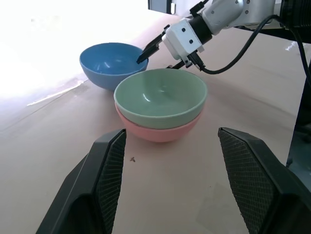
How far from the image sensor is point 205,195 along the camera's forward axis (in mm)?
227

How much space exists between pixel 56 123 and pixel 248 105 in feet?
1.105

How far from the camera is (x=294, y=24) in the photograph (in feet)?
0.867

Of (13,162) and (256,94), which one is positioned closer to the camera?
(13,162)

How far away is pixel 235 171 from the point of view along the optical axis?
84 millimetres

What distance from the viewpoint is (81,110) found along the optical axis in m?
0.341

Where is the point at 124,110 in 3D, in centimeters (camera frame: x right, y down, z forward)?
(-4.0, -0.8, 24.4)

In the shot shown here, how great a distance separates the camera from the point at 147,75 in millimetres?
327

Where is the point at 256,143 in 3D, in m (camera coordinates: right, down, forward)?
(0.039, 0.010, 0.074)

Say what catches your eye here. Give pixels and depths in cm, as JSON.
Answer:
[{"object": "pink bowl", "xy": [158, 133], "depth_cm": 24.5}]

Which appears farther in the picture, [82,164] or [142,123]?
[142,123]

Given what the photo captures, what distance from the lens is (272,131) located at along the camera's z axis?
30.4 centimetres

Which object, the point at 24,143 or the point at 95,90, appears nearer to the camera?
the point at 24,143

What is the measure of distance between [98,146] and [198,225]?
177 millimetres

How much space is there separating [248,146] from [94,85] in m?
0.366

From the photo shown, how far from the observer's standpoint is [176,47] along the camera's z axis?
0.932ft

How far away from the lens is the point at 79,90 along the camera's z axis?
385 millimetres

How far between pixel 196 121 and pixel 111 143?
0.194m
